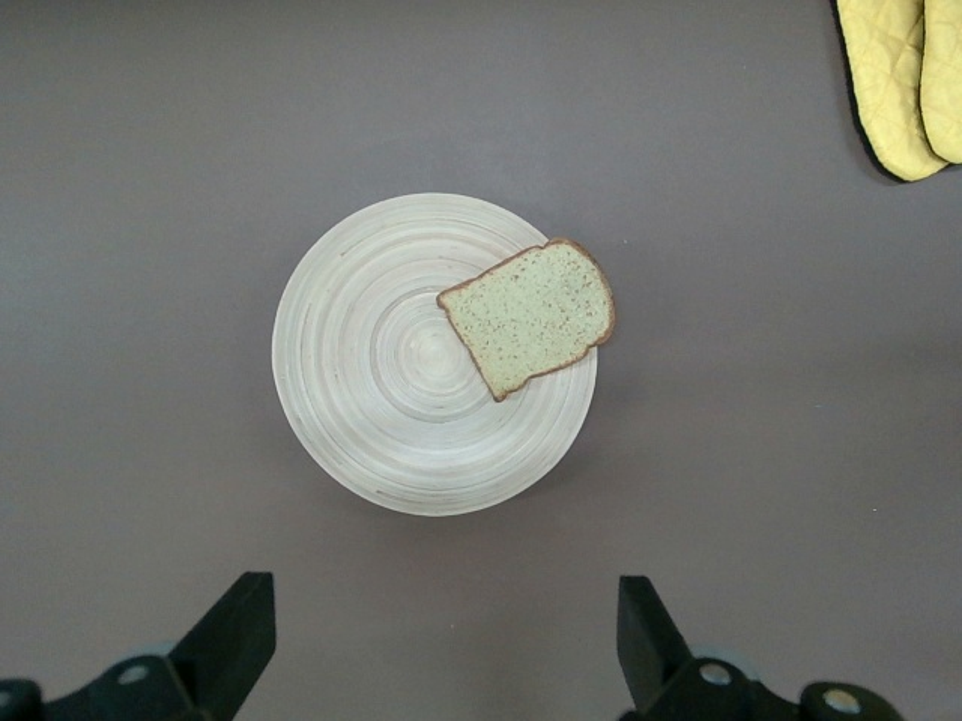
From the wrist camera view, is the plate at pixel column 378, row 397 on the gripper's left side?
Yes.
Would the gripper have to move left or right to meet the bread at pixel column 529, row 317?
Should be right.
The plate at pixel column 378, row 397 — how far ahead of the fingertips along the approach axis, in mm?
Around 404 mm to go.
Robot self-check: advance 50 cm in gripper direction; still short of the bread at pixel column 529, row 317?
No.
